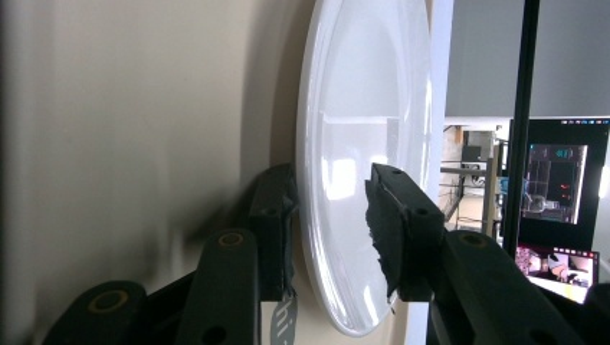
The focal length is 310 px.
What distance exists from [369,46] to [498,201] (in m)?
1.56

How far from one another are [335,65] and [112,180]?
9.2 cm

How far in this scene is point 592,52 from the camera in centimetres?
120.3

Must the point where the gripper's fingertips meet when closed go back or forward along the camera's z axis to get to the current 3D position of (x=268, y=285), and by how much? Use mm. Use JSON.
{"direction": "back", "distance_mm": 41}

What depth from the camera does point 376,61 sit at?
17.2 cm

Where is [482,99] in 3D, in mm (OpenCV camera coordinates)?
(905, -367, 1579)

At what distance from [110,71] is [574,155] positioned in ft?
6.43

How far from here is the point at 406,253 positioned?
69mm

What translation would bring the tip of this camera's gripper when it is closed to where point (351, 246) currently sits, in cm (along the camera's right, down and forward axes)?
(1.6, 3.2, 5.0)

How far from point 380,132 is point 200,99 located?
127 millimetres

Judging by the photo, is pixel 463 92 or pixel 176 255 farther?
pixel 463 92

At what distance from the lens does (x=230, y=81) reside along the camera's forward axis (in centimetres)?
9.0

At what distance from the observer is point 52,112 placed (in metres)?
0.05

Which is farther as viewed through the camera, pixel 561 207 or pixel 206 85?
pixel 561 207

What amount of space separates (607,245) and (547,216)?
0.26 m

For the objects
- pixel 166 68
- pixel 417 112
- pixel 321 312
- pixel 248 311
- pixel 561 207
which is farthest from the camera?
pixel 561 207

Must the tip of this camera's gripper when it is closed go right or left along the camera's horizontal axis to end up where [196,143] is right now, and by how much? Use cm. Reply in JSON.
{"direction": "left", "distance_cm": 3.7}

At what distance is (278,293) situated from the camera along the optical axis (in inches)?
2.83

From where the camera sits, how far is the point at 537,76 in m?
1.31

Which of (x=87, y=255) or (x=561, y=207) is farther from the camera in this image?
(x=561, y=207)

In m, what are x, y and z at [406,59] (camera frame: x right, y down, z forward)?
(0.070, -0.077, 0.213)

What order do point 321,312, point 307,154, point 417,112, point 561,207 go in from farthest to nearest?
point 561,207 → point 417,112 → point 321,312 → point 307,154

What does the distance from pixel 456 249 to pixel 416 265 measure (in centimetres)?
1.2

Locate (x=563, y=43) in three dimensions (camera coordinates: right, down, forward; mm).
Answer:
(1028, -510, 1234)

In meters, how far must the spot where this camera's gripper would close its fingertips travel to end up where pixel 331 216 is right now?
0.03

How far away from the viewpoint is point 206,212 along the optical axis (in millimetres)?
87

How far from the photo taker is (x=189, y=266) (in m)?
0.08
